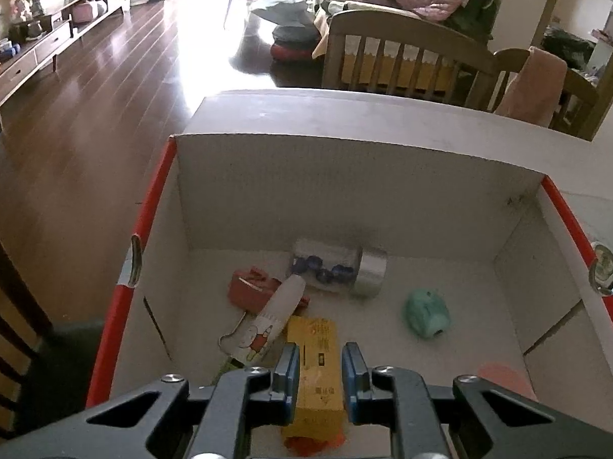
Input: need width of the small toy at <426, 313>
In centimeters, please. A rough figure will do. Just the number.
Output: 3
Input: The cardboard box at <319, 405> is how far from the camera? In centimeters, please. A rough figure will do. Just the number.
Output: 18
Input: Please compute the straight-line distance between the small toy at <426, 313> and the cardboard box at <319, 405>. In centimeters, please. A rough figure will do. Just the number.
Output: 12
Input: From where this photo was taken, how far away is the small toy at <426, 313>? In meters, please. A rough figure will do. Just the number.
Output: 0.27
